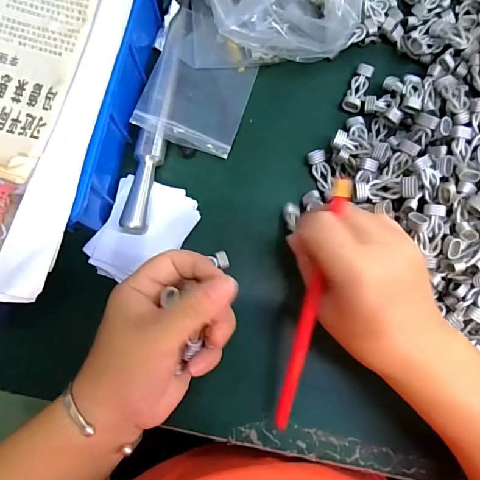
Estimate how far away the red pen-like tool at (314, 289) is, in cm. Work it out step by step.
Edges: (345, 178), (280, 431)
Physical size across the view ≈ 16.7 cm
Apparent size = √((345 − 280)² + (431 − 178)²) = 261 px
Focal length ≈ 400 px
Distance = focal length × physical size ÷ apparent size = 400 × 16.7 ÷ 261 = 25.6 cm
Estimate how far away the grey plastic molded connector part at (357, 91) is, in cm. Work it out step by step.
Edges: (366, 63), (348, 113)
Physical size across the view ≈ 4.5 cm
Apparent size = √((366 − 348)² + (113 − 63)²) = 53 px
Distance = focal length × physical size ÷ apparent size = 400 × 4.5 ÷ 53 = 34.0 cm
